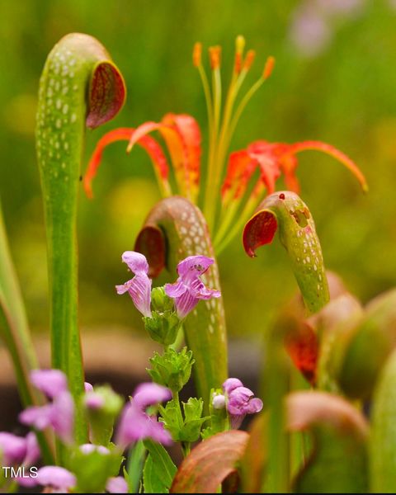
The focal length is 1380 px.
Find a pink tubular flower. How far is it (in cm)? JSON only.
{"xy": [53, 409], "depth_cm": 49.4}
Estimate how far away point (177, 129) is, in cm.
74.5
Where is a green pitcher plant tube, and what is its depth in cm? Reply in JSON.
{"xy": [59, 172], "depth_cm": 62.6}
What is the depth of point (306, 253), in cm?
58.5
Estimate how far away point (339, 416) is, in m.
0.460
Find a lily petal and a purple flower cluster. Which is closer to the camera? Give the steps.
Lily petal: pixel (141, 142), depth: about 77.9 cm
Purple flower cluster: pixel (175, 291), depth: about 57.7 cm
Comparison: 57.7 < 77.9
Closer: purple flower cluster
